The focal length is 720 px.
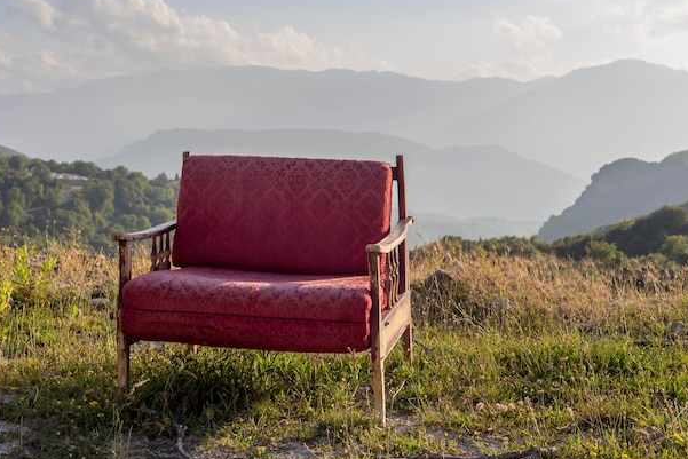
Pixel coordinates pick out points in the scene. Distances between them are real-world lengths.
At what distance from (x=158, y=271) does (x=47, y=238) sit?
410cm

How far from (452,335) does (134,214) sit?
38285 millimetres

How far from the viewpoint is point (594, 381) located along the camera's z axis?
3.81 meters

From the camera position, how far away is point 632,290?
629cm

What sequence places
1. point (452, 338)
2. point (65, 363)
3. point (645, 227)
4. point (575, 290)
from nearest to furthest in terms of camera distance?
point (65, 363), point (452, 338), point (575, 290), point (645, 227)

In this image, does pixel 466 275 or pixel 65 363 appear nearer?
pixel 65 363

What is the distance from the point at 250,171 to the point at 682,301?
3.57 m

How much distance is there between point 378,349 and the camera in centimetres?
341

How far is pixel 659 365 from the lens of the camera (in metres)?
3.99

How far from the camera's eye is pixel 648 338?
15.3 ft

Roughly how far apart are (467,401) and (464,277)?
8.93ft

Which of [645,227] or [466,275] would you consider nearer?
[466,275]

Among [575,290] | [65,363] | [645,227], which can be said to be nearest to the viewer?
[65,363]

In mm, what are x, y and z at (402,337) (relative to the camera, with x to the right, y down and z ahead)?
(366, 675, 4542)

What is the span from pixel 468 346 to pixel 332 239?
1.16m

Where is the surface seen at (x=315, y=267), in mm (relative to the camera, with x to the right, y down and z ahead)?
(-168, 221, 4240)

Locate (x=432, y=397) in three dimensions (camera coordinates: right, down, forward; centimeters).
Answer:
(47, 89, 384)

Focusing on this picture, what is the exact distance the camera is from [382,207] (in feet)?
13.8

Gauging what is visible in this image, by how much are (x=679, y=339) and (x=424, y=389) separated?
172cm

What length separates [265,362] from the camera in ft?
13.1

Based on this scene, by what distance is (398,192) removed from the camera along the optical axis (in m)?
4.33

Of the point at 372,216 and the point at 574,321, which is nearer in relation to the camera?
the point at 372,216

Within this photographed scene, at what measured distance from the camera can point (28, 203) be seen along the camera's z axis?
37.9 metres
